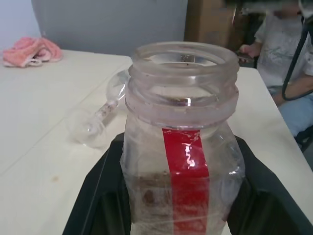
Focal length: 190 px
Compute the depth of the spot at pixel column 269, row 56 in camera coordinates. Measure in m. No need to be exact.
0.96 m

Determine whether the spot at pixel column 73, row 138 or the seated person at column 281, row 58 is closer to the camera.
the spot at pixel column 73, row 138

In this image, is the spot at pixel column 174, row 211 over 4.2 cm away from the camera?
yes

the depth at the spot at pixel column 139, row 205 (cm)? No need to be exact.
6 cm

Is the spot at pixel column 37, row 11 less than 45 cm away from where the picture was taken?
no

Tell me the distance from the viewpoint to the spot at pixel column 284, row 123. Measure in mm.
373 mm

